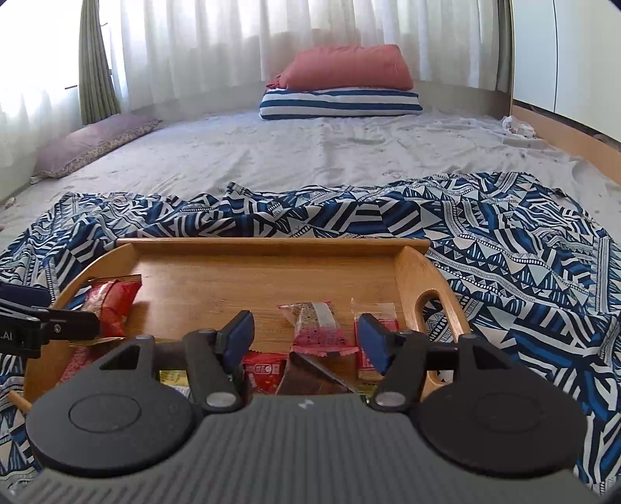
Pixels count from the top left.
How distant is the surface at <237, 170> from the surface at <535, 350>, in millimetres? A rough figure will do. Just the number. 581
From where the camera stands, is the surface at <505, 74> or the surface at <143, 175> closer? surface at <143, 175>
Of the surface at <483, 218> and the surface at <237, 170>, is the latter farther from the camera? yes
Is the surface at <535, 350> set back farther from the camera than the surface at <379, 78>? no
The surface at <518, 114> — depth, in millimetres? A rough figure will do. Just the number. 1030
